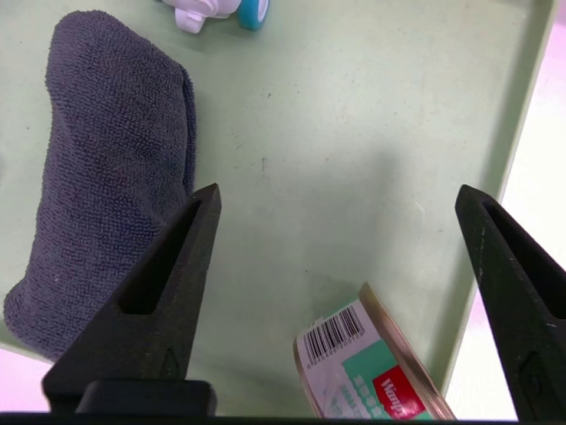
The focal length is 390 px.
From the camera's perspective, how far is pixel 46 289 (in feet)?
0.45

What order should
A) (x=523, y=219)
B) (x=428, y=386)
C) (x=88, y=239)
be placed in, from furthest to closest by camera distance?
(x=523, y=219) → (x=88, y=239) → (x=428, y=386)

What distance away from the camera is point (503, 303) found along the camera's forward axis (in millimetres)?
93

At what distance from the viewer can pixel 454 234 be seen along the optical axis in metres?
0.18

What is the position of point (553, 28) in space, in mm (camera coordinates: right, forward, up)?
(142, 192, 96)

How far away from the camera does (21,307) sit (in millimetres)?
146

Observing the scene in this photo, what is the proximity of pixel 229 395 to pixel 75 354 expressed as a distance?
5.02 inches

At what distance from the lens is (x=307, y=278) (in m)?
0.19

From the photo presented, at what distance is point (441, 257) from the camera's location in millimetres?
183

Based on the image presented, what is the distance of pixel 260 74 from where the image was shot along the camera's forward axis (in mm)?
196

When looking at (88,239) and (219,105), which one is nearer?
(88,239)

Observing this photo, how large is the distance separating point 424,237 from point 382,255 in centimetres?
2.3

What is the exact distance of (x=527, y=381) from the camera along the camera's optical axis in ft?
0.26

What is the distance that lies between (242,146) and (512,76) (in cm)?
14.1

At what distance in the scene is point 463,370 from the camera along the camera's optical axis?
17.9cm

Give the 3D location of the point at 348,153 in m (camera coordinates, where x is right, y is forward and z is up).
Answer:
(0.033, 0.190, 0.029)

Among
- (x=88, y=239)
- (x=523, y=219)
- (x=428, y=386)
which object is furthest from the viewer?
(x=523, y=219)

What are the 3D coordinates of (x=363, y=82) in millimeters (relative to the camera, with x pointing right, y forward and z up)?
(41, 193, 66)

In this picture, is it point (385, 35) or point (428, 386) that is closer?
point (428, 386)

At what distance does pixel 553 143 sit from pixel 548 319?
15.1cm

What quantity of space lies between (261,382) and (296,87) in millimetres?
146

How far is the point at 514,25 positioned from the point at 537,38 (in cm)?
1.4
